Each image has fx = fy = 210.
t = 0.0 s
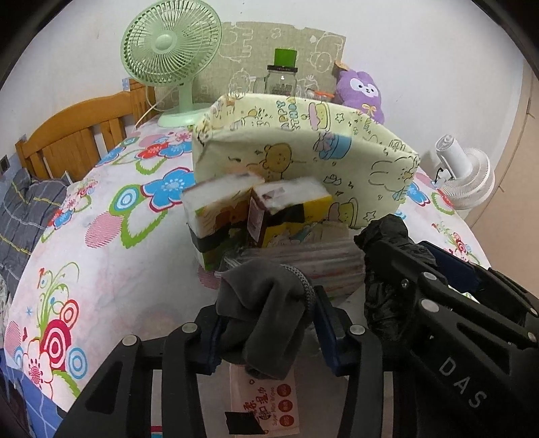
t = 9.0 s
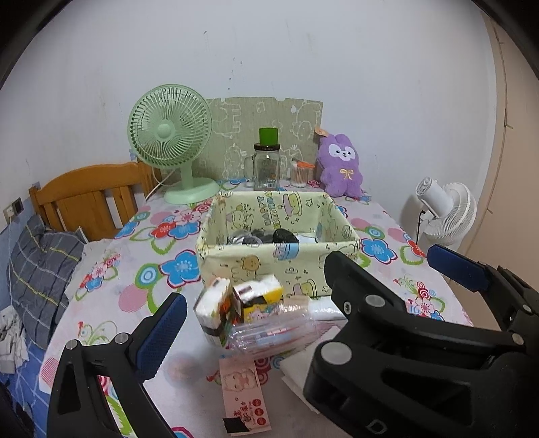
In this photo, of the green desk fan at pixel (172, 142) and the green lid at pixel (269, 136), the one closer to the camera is the green desk fan.
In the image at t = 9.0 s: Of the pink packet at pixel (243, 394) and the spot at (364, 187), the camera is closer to the pink packet at pixel (243, 394).
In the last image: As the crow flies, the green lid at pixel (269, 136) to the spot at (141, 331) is 53.1 cm.
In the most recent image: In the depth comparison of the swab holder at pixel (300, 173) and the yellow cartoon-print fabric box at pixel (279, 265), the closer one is the yellow cartoon-print fabric box.
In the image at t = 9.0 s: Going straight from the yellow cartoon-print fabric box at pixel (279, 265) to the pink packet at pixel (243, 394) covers 15.0 cm.
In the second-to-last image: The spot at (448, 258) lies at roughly 10.0 cm from the camera.
